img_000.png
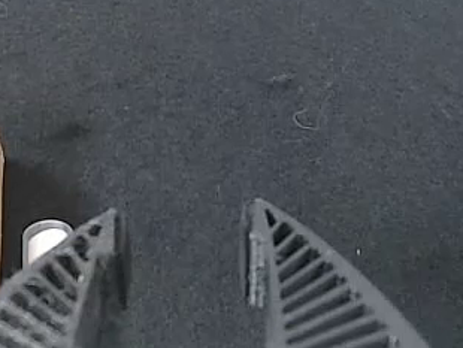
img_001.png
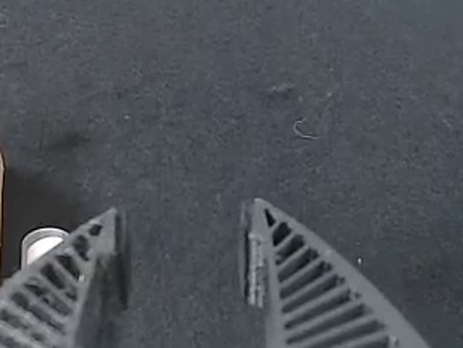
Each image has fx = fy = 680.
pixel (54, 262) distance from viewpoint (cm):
12
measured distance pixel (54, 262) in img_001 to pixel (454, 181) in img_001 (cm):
19
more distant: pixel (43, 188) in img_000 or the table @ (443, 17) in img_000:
table @ (443, 17) in img_000
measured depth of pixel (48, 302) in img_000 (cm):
11
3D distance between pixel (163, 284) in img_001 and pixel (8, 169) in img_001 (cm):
8
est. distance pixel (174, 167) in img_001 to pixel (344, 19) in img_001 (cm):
11
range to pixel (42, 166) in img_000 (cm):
26
